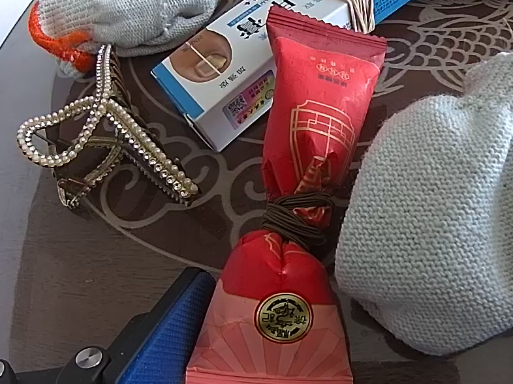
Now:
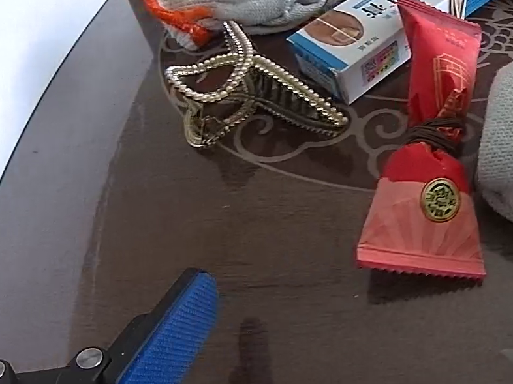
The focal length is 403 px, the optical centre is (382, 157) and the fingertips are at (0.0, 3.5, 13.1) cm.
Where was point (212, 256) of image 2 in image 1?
[77, 338]
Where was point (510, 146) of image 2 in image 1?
[374, 255]
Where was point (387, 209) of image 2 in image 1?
[216, 329]
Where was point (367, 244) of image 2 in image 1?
[197, 366]
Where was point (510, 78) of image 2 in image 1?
[391, 142]
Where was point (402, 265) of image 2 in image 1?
out of view
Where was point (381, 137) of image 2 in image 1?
[249, 199]
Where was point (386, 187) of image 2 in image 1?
[220, 296]
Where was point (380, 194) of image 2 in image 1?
[214, 304]
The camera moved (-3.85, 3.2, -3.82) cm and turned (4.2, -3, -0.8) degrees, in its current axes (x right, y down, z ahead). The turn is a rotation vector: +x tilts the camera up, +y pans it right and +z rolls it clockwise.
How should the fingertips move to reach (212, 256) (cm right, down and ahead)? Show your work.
Same point in image 1: (77, 338)
Lens distortion: too large to triangulate
Depth by eye ~ 14.0 cm
Right of the camera ~ -6.5 cm
Down from the camera ~ 3.8 cm
From the fingertips = (right, down, depth) - fingertips = (-6.5, 3.8, 14.0) - (0.0, 3.5, 13.1) = (-6.5, 0.3, 0.9) cm
Between the fingers? no
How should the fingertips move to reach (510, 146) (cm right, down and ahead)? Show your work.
Same point in image 1: (374, 255)
Lens distortion: small
Corrected for the turn = (374, 255) rotated by (-4.2, 3, 0.8) degrees = (394, 287)
Shift in y = 287 - 146 = 141 px
Pixels from centre = 287 - 157 = 130 px
Depth = (focal length * move down - pixels from centre * move ahead) / shift = (403 * 3.2 - 130 * (-3.82)) / 141 = (1289.6 - (-496.6)) / 141 = 1786.2 / 141 = 12.7 cm
Right of the camera ~ 4.2 cm
Down from the camera ~ -0.4 cm
From the fingertips = (right, down, depth) - fingertips = (4.2, -0.4, 12.7) - (0.0, 3.5, 13.1) = (4.2, -3.9, -0.4) cm
Between the fingers? no
